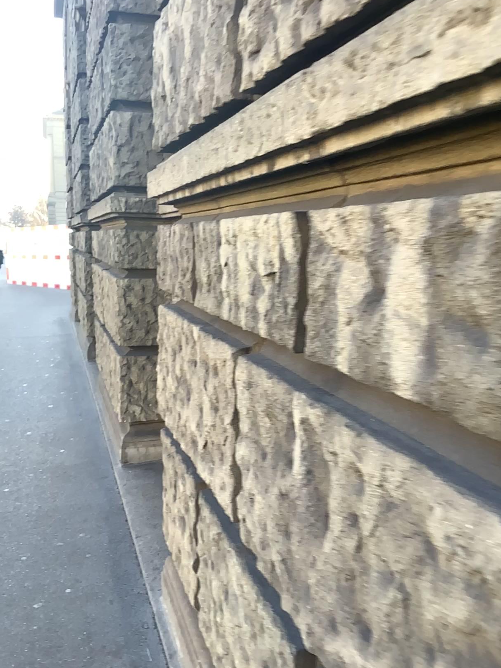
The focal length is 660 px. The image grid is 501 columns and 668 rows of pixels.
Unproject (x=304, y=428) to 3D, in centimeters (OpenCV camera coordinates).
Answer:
(9, 16, 110)

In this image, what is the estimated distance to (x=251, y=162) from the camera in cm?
129

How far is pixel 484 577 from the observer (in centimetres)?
66

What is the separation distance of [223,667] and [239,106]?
1.40 metres

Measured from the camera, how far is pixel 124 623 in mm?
2616

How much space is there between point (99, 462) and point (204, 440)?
9.17 feet

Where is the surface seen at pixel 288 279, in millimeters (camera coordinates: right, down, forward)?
(68, -96, 1175)

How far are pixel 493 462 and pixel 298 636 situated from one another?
0.61 m

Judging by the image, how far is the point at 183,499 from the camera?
7.22ft

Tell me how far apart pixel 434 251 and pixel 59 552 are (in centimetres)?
297

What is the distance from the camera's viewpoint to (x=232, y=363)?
5.09 feet

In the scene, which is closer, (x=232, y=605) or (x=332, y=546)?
(x=332, y=546)

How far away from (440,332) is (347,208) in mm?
273

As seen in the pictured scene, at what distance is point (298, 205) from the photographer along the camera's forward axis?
3.95 ft

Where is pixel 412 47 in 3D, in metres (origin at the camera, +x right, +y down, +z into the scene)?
(0.17, -0.30, 0.70)

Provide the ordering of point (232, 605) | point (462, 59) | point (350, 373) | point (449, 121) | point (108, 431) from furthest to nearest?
point (108, 431), point (232, 605), point (350, 373), point (449, 121), point (462, 59)

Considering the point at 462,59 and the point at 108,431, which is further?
the point at 108,431

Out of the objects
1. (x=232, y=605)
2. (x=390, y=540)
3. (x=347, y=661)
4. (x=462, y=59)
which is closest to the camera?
(x=462, y=59)

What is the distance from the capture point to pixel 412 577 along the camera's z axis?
0.77 meters

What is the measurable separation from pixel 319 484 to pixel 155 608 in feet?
6.44

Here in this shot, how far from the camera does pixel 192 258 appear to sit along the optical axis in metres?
1.92

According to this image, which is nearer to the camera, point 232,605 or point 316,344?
point 316,344

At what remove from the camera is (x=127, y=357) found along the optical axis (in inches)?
174
